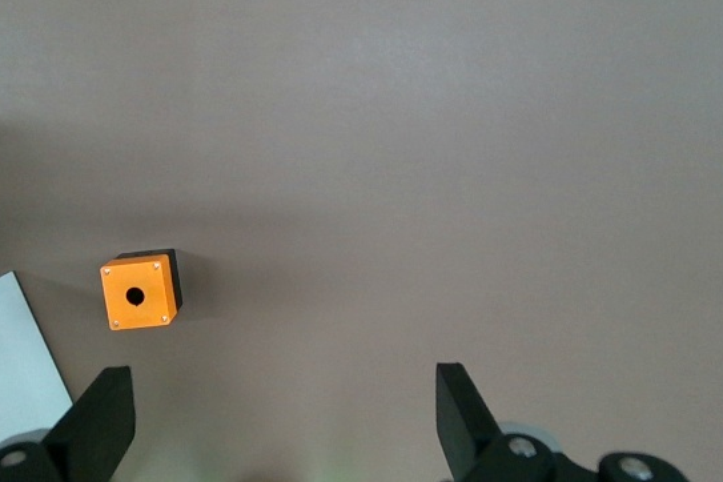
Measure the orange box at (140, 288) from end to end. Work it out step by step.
Physical size ~ 9.1 cm
Edge pixels: (136, 252), (146, 327)
Size in pixels = sqrt((146 - 136)**2 + (327 - 252)**2) = 76 px
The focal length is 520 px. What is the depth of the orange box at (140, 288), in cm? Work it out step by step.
Depth = focal length * physical size / size in pixels = 520 * 9.1 / 76 = 62.3 cm
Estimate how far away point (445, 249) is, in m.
0.65
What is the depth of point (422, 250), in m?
0.65
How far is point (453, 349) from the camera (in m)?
0.67
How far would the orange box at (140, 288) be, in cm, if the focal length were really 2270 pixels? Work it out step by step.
Depth = focal length * physical size / size in pixels = 2270 * 9.1 / 76 = 271.8 cm
